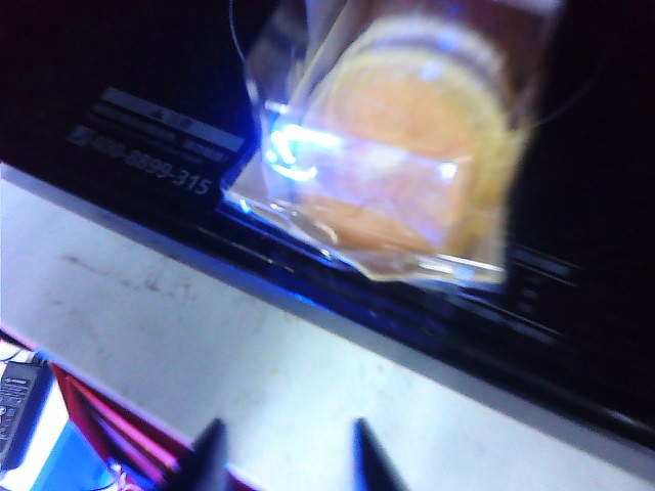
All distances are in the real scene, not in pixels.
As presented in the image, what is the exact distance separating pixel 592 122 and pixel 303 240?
4.18 inches

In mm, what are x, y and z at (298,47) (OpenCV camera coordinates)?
(-14, -77, 182)

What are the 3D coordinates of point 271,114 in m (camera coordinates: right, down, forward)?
(-0.022, -0.047, 0.170)

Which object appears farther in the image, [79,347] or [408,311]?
[79,347]

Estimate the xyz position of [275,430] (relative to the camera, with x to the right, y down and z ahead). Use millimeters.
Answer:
(-21, 68, 169)

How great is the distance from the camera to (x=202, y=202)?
0.159 meters

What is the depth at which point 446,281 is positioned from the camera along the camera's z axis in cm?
13.7

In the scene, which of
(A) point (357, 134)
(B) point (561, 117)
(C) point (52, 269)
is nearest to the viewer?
(A) point (357, 134)

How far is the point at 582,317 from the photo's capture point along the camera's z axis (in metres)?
0.132

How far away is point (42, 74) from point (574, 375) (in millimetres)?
217

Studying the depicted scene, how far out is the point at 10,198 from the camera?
223 mm

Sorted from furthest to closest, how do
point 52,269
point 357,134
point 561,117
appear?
point 52,269, point 561,117, point 357,134

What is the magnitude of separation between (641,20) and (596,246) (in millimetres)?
101

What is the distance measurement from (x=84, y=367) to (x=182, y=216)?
0.084 m

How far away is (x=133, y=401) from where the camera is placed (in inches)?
7.09

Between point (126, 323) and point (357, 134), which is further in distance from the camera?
point (126, 323)

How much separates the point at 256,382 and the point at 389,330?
0.066 metres

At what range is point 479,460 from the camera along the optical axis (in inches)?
6.16

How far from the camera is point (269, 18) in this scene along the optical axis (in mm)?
191

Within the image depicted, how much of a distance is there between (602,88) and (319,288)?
123mm

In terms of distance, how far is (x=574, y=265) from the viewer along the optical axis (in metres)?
0.138

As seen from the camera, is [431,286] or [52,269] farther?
[52,269]

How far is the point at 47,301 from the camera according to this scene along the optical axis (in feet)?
0.668
